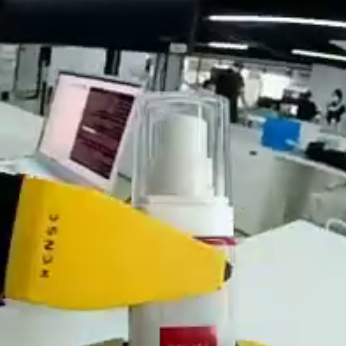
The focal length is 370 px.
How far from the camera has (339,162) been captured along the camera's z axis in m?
2.510

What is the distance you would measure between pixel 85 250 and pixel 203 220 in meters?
0.034

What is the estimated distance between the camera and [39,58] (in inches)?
180.79

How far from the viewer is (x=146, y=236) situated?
3.16 inches

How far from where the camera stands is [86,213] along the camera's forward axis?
0.254ft

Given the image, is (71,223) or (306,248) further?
(306,248)

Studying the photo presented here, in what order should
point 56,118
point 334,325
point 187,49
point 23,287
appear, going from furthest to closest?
1. point 56,118
2. point 334,325
3. point 187,49
4. point 23,287

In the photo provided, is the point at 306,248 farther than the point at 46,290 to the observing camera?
Yes

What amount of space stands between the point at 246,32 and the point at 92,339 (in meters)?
5.489

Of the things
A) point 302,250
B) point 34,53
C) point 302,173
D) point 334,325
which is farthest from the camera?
point 34,53

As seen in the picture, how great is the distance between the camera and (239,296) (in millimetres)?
710

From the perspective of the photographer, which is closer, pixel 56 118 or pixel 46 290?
pixel 46 290

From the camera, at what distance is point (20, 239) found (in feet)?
0.243

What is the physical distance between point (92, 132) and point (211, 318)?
28.15 inches

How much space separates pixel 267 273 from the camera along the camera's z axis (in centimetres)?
82.3

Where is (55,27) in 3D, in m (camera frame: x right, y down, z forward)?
(-0.248, -0.307, 0.714)

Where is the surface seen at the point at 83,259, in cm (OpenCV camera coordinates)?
(-1.9, 1.8, 7.6)

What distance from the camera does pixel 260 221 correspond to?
2823mm

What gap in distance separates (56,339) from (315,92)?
5.357 meters

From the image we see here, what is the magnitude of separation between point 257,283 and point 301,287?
10.5 centimetres

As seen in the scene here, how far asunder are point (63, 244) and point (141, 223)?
0.017 metres

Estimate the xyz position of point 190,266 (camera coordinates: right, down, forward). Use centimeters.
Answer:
(0.4, 2.1, 8.4)

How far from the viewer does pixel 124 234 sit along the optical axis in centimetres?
7.9
